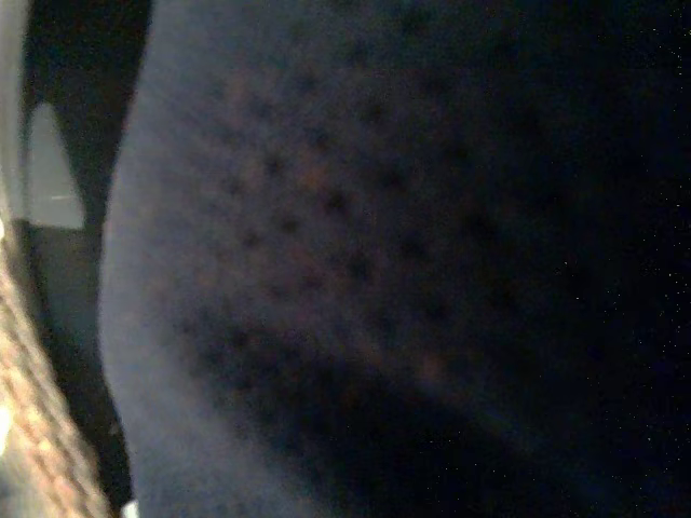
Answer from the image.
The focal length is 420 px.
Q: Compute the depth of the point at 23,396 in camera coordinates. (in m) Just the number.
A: 0.133
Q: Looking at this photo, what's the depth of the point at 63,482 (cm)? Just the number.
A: 13.9
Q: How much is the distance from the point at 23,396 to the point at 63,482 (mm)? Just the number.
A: 32
